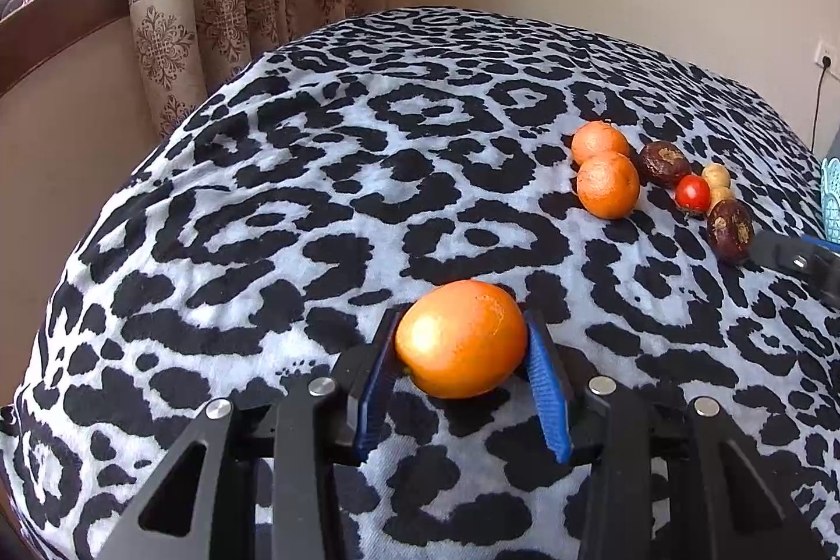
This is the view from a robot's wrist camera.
[request] If the dark fruit located at (729,226) tows the orange located at (460,339) behind it, which way is the pair heading in the image, right or left?
[reply] right
[request] Does the dark fruit located at (729,226) appear somewhere other than left of the photo's centre?
[reply] yes
[request] Does the small red tomato located at (693,195) lie within pixel columns width / 2 to width?
[reply] yes
[request] Where would the small red tomato located at (693,195) land, bottom or top, once the image is given a quarter-turn clockwise?
[reply] bottom
